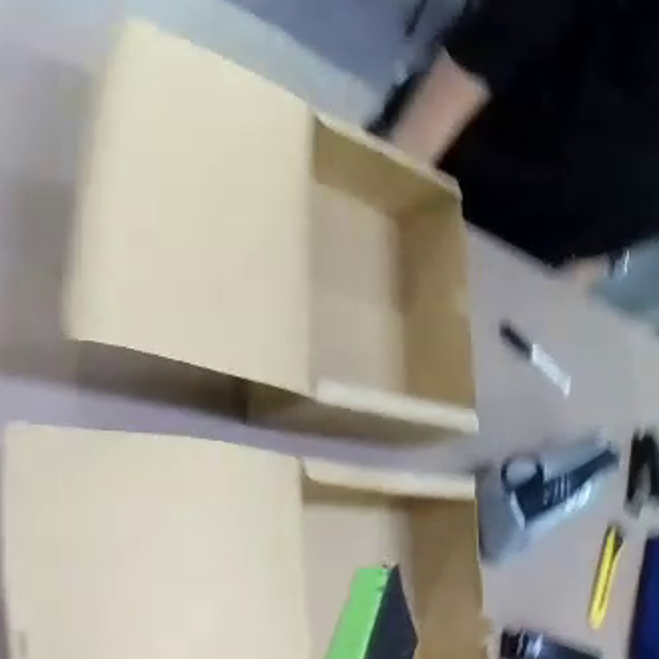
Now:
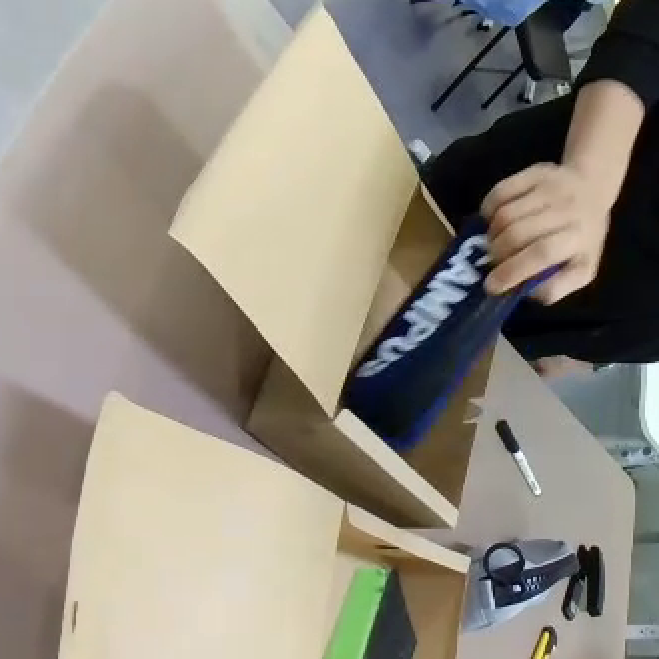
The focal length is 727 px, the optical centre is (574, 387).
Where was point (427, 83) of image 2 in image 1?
[394, 13]
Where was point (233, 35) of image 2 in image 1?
[92, 40]
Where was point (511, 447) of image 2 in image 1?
[524, 346]
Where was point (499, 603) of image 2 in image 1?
[531, 518]
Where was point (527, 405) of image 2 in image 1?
[535, 300]
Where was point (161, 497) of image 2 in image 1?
[85, 511]
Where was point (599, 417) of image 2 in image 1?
[642, 295]
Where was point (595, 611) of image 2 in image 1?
out of view
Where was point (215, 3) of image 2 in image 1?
[65, 18]
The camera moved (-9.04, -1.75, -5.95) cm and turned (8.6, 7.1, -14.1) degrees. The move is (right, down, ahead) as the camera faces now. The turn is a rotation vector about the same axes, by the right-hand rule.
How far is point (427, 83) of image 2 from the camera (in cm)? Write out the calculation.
In image 1: (394, 13)
Lens distortion: too large to triangulate
Depth ≈ 246.8 cm
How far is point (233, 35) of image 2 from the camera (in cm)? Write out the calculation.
In image 1: (92, 40)
Lens distortion: too large to triangulate
Depth ≈ 49.9 cm
